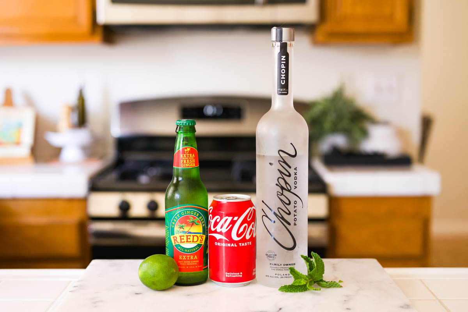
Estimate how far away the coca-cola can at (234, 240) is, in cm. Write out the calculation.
Opposite edges: (232, 194), (231, 285)
Real size ≈ 13.8 cm
Size in the image = sqrt((232 - 231)^2 + (285 - 194)^2) = 91 px
Focal length ≈ 440 px
Depth = focal length * real size / size in the image = 440 * 13.8 / 91 = 66.7 cm
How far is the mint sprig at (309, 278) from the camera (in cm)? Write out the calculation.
Opposite edges: (279, 287), (342, 281)
Real size ≈ 9.7 cm
Size in the image = sqrt((342 - 279)^2 + (287 - 281)^2) = 63 px
Depth = focal length * real size / size in the image = 440 * 9.7 / 63 = 67.7 cm
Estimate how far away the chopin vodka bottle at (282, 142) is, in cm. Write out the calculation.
Opposite edges: (282, 27), (282, 285)
Real size ≈ 38.8 cm
Size in the image = 285 - 27 = 258 px
Depth = focal length * real size / size in the image = 440 * 38.8 / 258 = 66.2 cm
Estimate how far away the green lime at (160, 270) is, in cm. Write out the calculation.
Opposite edges: (138, 272), (178, 272)
Real size ≈ 6.0 cm
Size in the image = 178 - 138 = 40 px
Depth = focal length * real size / size in the image = 440 * 6.0 / 40 = 66.0 cm
